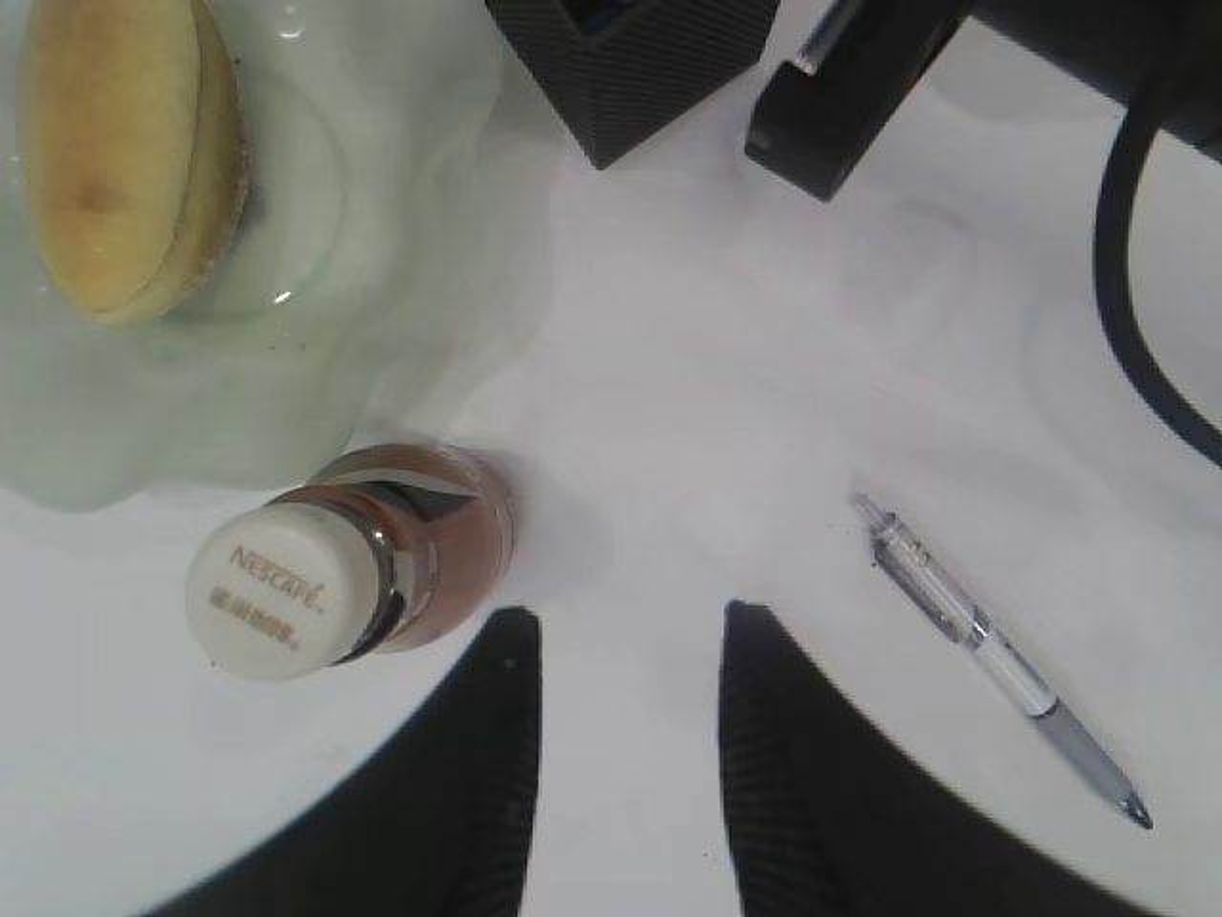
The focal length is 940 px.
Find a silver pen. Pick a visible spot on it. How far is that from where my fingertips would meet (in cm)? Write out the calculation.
Where the fingertips would meet: at (628, 675), depth ~ 12.0 cm
Silver pen: at (902, 554), depth ~ 32.5 cm
Ahead = object depth - fingertip depth = 32.5 - 12.0 = 20.5 cm
Right of the fingertips ~ 9.8 cm
Down from the fingertips ~ 1.2 cm
Straight-line distance = sqrt(ahead**2 + right**2 + down**2) = sqrt(20.5**2 + 9.8**2 + 1.2**2) = 22.8 cm
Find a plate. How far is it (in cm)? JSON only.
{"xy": [239, 390], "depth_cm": 32.4}
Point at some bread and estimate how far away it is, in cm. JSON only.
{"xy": [134, 144], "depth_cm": 27.2}
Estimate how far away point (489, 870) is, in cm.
8.3
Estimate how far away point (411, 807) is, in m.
0.075
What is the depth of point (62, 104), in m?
0.270
